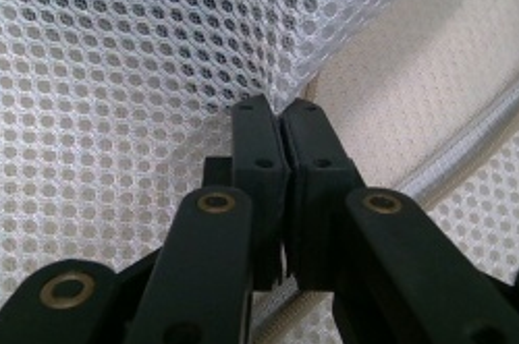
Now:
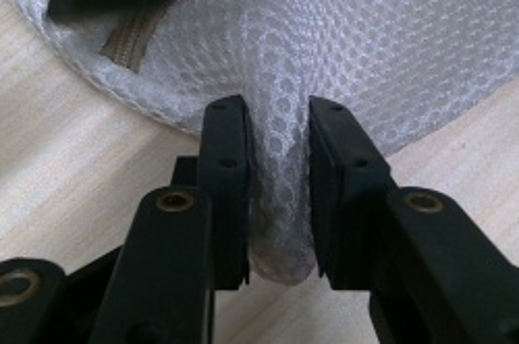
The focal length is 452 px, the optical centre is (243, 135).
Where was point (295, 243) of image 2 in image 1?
moved
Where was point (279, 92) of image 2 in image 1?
moved
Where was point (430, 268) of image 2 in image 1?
on the gripper
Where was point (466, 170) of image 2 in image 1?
out of view
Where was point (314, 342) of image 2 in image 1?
out of view
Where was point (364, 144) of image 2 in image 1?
on the gripper
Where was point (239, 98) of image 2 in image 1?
on the gripper
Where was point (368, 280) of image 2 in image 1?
on the gripper
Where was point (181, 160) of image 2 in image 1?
on the gripper
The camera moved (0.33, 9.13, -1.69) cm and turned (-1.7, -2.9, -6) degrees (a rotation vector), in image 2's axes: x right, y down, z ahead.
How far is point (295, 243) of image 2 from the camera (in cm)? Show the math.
Match in image 1: it moved, so can't triangulate
Depth: about 7.8 cm
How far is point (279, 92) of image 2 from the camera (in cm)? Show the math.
Match in image 1: it moved, so can't triangulate
Depth: about 8.2 cm
